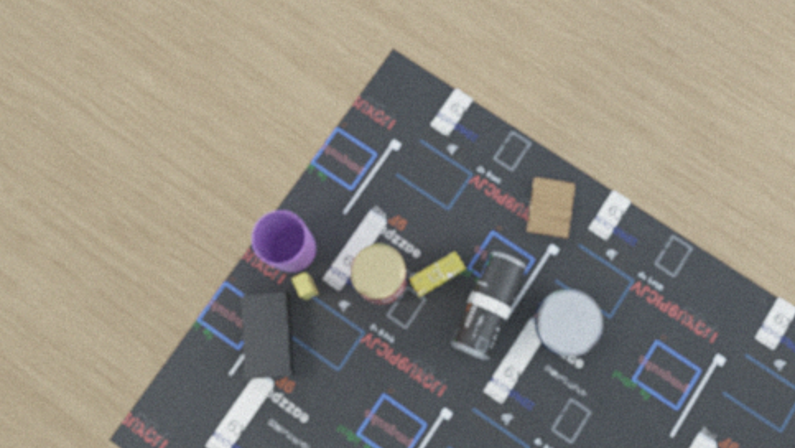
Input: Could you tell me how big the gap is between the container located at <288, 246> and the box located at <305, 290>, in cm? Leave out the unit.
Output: 1.2
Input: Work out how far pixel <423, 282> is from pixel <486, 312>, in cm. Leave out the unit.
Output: 9.3
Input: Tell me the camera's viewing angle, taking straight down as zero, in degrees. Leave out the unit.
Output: 9
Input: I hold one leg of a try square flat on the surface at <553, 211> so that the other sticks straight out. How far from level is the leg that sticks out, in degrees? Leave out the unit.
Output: 90
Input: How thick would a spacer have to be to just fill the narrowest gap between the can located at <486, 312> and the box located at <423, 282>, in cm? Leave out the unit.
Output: 2.2
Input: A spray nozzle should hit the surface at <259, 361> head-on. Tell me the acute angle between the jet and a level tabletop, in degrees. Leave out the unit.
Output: 90
